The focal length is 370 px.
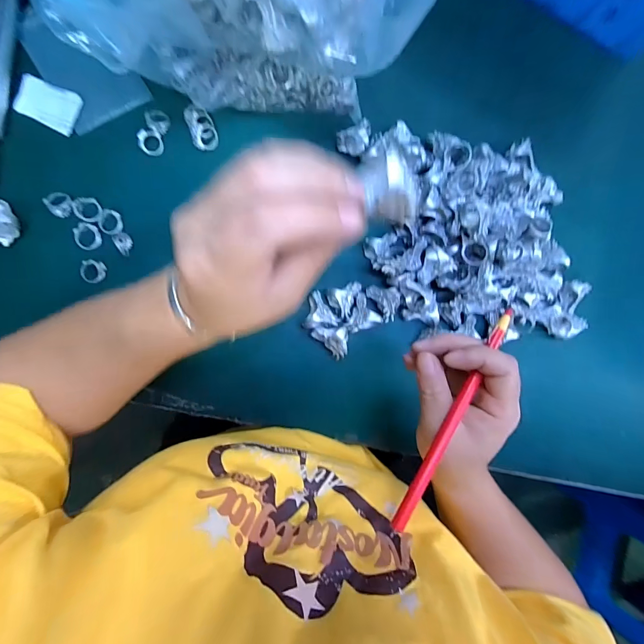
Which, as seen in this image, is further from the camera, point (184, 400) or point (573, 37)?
point (573, 37)

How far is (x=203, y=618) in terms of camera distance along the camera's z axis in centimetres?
15.9

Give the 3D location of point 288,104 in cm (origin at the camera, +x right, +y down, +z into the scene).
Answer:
(-3.3, -21.5, 36.0)

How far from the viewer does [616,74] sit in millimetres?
430

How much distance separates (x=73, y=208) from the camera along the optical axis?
0.344 m

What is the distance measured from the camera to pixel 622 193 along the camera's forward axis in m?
0.422

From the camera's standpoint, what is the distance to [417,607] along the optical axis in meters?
0.194

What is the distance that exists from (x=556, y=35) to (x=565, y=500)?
114.1 centimetres

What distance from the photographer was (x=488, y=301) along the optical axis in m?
0.370

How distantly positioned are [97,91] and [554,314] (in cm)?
50.8

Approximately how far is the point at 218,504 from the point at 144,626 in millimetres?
67

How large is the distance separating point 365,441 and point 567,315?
257 mm

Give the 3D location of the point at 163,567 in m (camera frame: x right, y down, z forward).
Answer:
(-0.072, 0.112, 0.166)

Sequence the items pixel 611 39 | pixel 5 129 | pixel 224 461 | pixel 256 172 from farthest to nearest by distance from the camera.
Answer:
1. pixel 611 39
2. pixel 5 129
3. pixel 224 461
4. pixel 256 172

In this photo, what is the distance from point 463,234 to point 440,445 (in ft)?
0.701

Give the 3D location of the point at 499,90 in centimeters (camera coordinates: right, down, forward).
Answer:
(20.5, -26.8, 42.2)

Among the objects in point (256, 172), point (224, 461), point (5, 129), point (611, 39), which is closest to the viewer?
point (256, 172)

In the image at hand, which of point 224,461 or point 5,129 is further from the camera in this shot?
point 5,129

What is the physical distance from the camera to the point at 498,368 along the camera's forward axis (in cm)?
23.6

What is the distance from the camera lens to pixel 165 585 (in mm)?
161

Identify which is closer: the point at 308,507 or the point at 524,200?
the point at 308,507

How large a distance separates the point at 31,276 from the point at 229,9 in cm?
29.2

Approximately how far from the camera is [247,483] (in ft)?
0.780
